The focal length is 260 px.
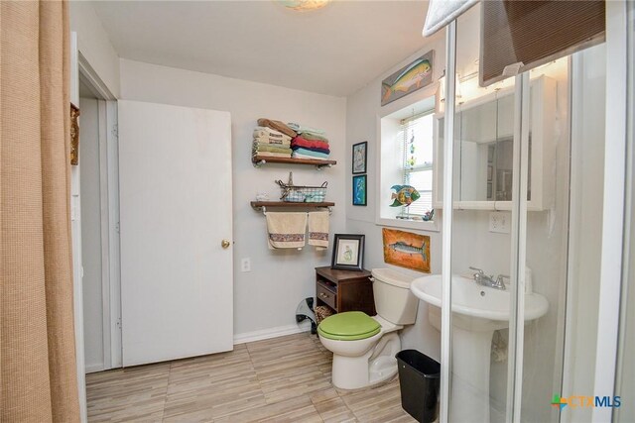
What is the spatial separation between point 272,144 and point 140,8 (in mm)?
1121

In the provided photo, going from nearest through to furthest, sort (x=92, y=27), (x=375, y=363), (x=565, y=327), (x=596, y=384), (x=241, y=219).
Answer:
(x=596, y=384) → (x=565, y=327) → (x=92, y=27) → (x=375, y=363) → (x=241, y=219)

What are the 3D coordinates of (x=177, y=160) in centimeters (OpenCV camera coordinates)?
(-106, -38, 200)

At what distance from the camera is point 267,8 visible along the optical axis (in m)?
1.46

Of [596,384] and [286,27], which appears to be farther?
[286,27]

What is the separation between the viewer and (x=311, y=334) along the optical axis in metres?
2.52

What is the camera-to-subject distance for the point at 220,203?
83.4 inches

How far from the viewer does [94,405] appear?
160 centimetres

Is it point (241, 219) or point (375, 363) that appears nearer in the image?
point (375, 363)

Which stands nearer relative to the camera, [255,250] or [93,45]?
[93,45]

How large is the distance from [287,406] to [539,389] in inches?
53.1

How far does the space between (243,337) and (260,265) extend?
65 cm

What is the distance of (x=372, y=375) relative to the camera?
1.83m

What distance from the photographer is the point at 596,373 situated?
1.82ft

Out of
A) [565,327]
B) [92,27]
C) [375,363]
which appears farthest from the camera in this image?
[375,363]

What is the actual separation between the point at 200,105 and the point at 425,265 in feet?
7.14

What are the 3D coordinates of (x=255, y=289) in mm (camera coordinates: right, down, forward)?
(-568, 718, 2416)

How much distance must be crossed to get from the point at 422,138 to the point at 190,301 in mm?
2213

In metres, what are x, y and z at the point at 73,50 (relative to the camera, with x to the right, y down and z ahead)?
(-1.03, -0.69, 1.12)

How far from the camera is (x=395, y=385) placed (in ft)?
5.96

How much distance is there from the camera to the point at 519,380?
81cm

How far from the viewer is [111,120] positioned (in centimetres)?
191

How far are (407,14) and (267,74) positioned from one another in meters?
1.18
